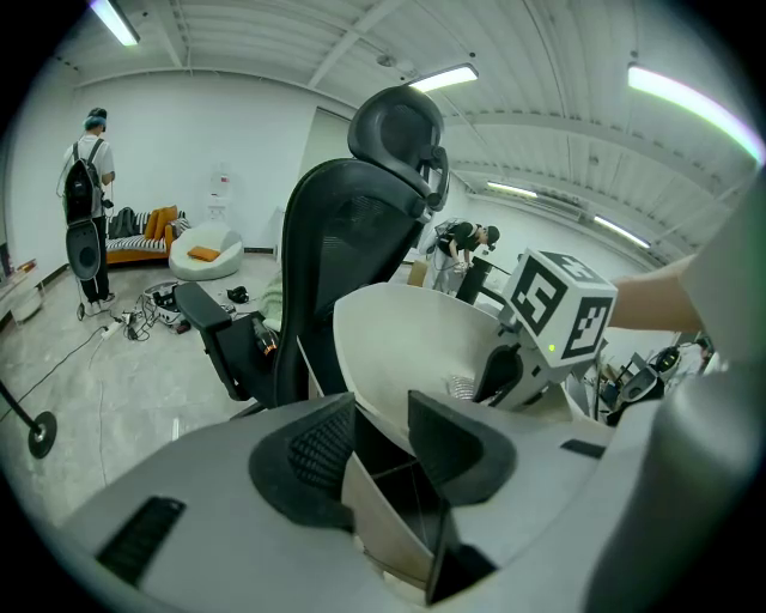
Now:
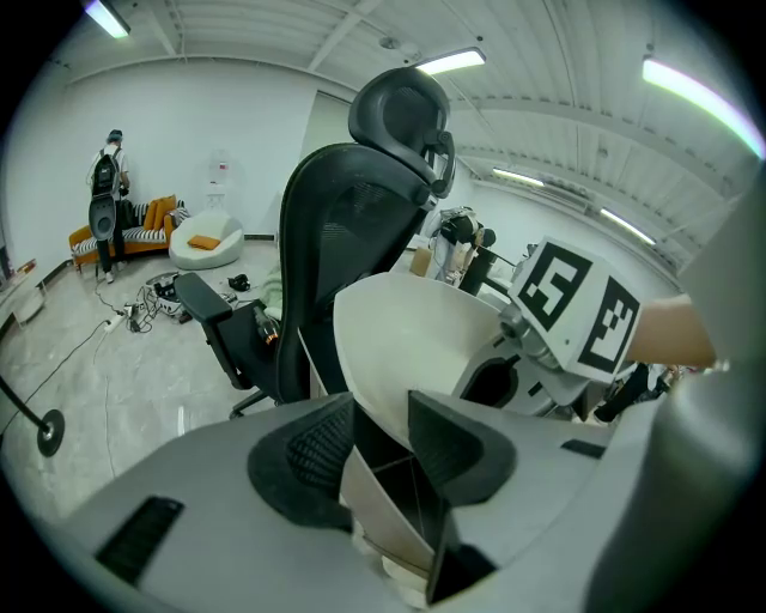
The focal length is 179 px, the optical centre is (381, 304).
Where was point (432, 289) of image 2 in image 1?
[430, 298]
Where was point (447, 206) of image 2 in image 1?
[442, 219]
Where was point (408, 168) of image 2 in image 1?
[404, 182]
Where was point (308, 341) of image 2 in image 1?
[307, 350]
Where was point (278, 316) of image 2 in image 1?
[277, 328]
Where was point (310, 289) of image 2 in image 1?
[310, 297]
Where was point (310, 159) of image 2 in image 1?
[312, 174]
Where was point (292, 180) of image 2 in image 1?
[295, 193]
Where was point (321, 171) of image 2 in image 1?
[322, 185]
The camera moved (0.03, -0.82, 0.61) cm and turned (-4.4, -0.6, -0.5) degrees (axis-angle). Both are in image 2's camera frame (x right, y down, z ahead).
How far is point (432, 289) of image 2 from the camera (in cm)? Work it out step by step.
In image 1: (430, 298)
Lens distortion: small
Corrected for the turn = (430, 298) rotated by (4.4, 0.6, 0.5) degrees = (432, 285)
Parallax in y = 285 - 289 = -4 px, too small to triangulate
Depth by eye ≈ 31.2 cm
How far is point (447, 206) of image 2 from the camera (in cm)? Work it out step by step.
In image 1: (442, 219)
Lens distortion: too large to triangulate
Depth by eye ≈ 432.5 cm
